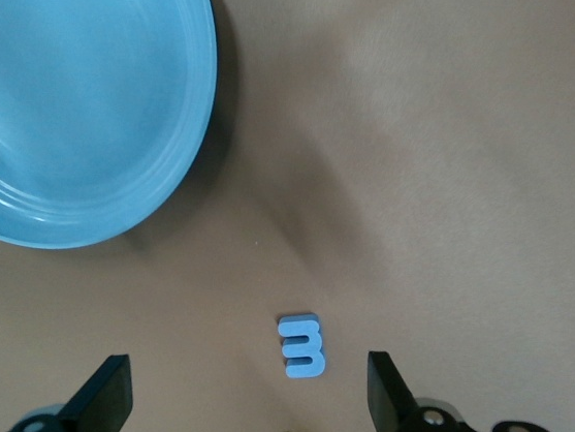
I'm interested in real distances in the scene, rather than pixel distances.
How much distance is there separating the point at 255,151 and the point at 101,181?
0.09 meters

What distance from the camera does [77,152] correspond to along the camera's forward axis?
22.2cm

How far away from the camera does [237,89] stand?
20.9cm

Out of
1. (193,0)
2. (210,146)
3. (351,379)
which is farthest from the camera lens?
(351,379)

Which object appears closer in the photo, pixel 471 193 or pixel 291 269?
pixel 471 193

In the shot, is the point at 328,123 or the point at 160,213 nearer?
the point at 328,123

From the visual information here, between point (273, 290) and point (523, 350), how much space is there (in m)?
0.14

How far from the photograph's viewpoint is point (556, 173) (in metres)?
0.20

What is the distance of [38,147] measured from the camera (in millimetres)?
224

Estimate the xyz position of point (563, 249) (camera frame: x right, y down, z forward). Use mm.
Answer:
(144, 17, 211)

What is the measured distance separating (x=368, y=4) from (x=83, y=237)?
0.627 feet

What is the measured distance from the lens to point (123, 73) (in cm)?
21.0

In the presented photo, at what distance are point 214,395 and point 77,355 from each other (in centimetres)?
9.4

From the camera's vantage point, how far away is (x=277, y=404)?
0.25 meters

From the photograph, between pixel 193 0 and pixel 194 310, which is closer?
pixel 193 0

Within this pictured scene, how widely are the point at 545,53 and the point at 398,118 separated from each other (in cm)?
7.3

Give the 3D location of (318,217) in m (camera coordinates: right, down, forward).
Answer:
(0.017, 0.001, 0.221)

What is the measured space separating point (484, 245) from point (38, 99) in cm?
25.8

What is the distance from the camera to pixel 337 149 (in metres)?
0.21

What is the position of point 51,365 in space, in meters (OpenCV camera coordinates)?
(-0.159, 0.101, 0.265)

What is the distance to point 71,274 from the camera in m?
0.25

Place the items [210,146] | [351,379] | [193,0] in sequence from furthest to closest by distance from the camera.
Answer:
[351,379]
[210,146]
[193,0]

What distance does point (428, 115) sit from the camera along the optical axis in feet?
0.66
